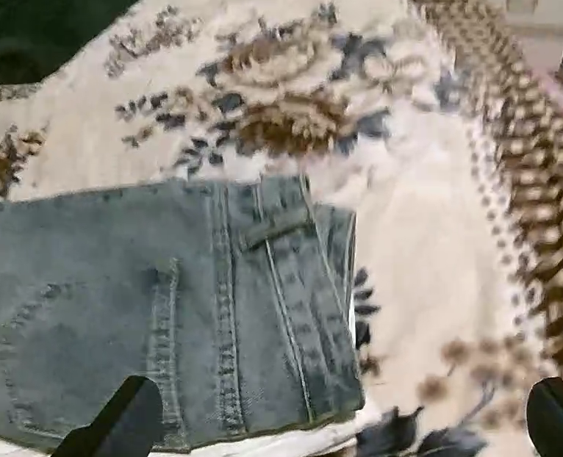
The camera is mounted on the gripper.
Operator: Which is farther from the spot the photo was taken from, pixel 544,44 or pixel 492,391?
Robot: pixel 544,44
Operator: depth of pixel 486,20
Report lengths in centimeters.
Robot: about 72.5 centimeters
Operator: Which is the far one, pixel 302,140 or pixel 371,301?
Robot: pixel 302,140
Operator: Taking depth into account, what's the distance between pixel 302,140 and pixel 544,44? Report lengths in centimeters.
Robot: about 124.1 centimeters
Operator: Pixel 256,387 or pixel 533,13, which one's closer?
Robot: pixel 256,387
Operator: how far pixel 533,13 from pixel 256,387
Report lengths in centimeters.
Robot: about 145.2 centimeters
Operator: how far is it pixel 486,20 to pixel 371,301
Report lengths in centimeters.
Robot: about 63.8 centimeters
